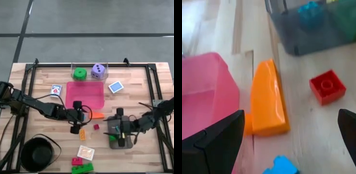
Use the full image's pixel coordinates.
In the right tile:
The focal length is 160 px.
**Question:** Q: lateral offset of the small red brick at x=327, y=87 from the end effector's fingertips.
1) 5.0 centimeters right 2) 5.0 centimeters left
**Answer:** 1) 5.0 centimeters right

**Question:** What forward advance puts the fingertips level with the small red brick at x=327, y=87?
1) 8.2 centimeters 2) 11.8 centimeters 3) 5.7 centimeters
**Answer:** 1) 8.2 centimeters

